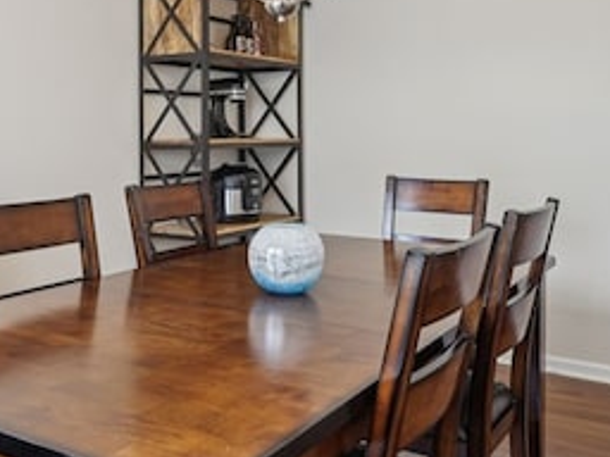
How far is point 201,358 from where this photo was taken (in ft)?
4.51

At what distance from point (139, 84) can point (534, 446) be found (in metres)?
2.39

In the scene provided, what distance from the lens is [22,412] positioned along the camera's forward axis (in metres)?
1.12

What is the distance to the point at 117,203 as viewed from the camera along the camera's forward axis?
3584mm

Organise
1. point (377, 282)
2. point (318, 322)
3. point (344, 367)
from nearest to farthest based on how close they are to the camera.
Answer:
1. point (344, 367)
2. point (318, 322)
3. point (377, 282)

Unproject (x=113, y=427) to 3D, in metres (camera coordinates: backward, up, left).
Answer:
(-1.08, -0.27, 0.27)

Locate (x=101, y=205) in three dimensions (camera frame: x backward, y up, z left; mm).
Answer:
(-3478, 119, 971)

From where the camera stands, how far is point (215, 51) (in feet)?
11.9

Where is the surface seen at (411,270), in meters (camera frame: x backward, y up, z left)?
(-1.15, -0.06, -0.16)

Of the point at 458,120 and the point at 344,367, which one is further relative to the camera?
the point at 458,120

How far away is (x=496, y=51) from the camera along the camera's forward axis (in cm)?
354

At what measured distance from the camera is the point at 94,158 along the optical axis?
11.3 feet

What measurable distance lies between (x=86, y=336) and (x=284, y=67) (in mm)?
2873

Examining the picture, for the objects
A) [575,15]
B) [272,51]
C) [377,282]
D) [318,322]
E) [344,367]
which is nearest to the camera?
[344,367]

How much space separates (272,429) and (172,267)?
1.18 metres

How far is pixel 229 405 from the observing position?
3.79 feet

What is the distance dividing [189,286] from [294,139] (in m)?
2.28

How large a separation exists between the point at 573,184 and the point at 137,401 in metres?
2.77

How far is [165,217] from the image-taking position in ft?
7.67

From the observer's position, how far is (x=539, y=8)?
341 centimetres

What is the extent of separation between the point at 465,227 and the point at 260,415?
2.71 meters

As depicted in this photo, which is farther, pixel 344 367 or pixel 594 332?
pixel 594 332
